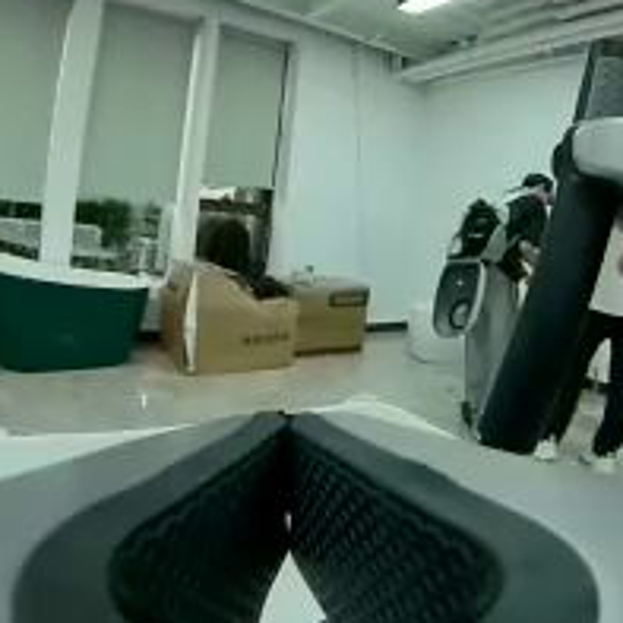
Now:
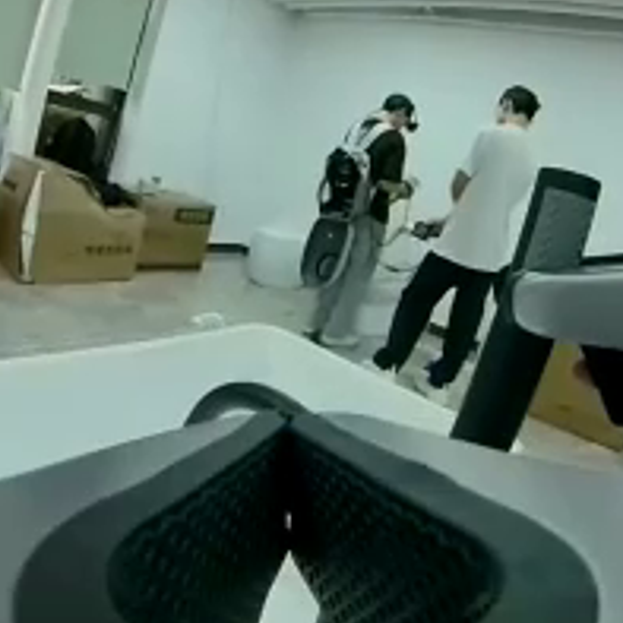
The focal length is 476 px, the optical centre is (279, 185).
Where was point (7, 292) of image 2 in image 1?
[174, 383]
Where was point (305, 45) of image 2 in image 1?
[438, 115]
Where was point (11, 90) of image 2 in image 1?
[170, 203]
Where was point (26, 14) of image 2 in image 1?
[172, 135]
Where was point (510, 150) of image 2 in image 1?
out of view
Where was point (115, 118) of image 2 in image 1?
[265, 216]
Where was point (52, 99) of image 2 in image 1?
[205, 207]
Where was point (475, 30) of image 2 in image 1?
hidden
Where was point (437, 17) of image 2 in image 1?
[560, 57]
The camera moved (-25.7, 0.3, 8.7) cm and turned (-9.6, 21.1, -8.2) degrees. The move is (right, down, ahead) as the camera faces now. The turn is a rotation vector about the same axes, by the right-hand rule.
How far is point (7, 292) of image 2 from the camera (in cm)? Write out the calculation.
Match in image 1: (174, 383)
Lens distortion: too large to triangulate
Depth: about 226.6 cm
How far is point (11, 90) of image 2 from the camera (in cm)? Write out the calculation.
Match in image 1: (170, 203)
Lens distortion: too large to triangulate
Depth: about 294.2 cm
